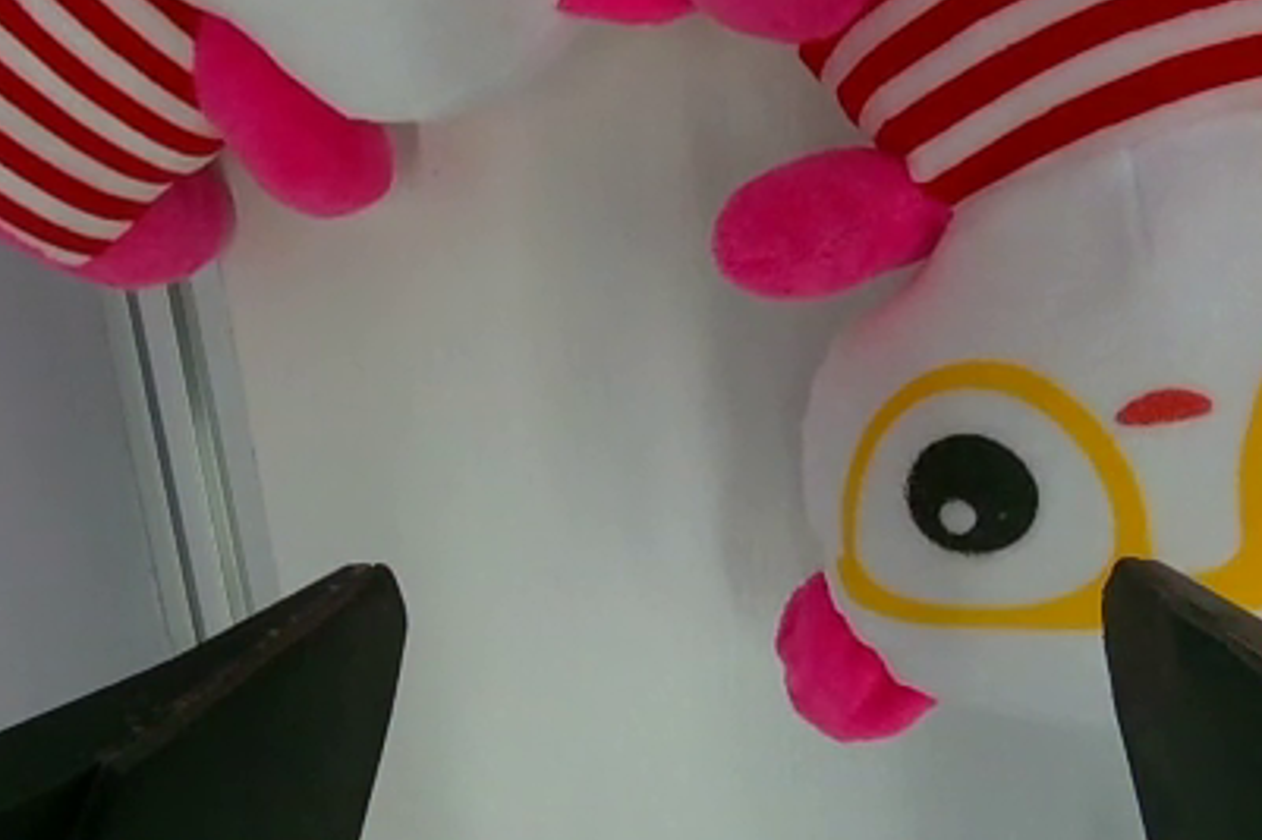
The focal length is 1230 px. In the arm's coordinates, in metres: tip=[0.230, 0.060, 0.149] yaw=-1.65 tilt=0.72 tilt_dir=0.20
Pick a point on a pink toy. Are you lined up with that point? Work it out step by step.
Pink toy: pixel (55, 73)
Where the gripper would land if lowered vertically: (843, 477)
Gap right in the image: about -0.156 m
Gap up in the image: about 0.073 m
Image right, in the arm's axes = (cos(yaw), sin(yaw)) = (cos(-1.65), sin(-1.65)) = (-0.079, -0.997)
Image up, in the arm's axes = (-sin(yaw), cos(yaw)) = (0.997, -0.079)
Move = gap right * image right + gap up * image up = -0.156 * (-0.079, -0.997) + 0.073 * (0.997, -0.079) = (0.085, 0.150) m
Goal = tip + move = (0.230, 0.060) + (0.085, 0.150) = (0.315, 0.210) m
Distance to move = sqrt(0.085^2 + 0.150^2) = 0.172 m
Lined up (within 0.02 m)? 0.172 >= 0.02, so no
